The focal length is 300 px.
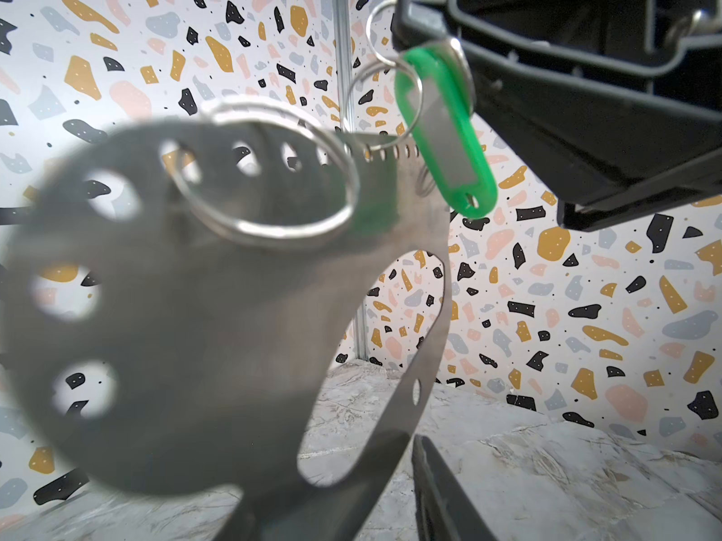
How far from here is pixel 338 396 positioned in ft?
2.159

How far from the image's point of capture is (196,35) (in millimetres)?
582

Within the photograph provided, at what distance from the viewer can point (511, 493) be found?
390mm

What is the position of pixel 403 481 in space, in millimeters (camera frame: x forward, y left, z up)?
(421, -59, -279)

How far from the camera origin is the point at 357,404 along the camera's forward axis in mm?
625

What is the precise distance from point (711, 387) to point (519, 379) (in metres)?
0.279

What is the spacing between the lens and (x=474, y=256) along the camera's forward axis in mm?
688

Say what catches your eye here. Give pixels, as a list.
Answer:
- bright green plastic key tag (444, 140)
- key ring plate (209, 327)

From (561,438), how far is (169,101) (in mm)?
859

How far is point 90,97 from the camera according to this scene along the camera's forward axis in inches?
18.39

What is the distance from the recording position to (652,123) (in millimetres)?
70

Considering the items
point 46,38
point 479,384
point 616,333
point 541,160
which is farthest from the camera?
point 479,384

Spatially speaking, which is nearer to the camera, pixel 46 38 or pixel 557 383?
pixel 46 38

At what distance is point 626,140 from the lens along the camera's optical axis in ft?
0.246

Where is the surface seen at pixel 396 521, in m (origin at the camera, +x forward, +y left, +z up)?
(0.359, -0.043, -0.285)

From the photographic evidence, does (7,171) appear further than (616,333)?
No

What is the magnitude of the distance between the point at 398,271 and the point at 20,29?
0.757 metres

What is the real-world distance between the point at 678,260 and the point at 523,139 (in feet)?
1.993
